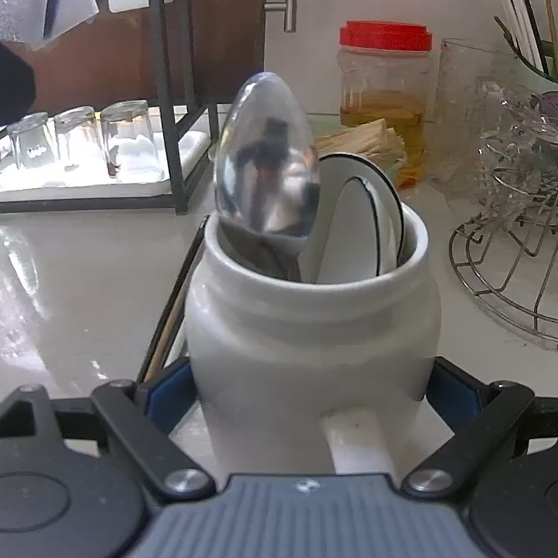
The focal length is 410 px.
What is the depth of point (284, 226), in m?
0.094
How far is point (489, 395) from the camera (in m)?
0.089
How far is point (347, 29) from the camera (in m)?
0.355
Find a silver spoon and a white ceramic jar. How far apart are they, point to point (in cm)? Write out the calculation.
Silver spoon: at (267, 163), depth: about 9.1 cm
White ceramic jar: at (279, 353), depth: about 8.6 cm
Offset in the image plane: about 4.2 cm
Depth offset = 9.1 - 8.6 = 0.5 cm
Straight-line distance = sqrt(offset in the image plane^2 + depth offset^2) = sqrt(4.2^2 + 0.5^2) = 4.2 cm
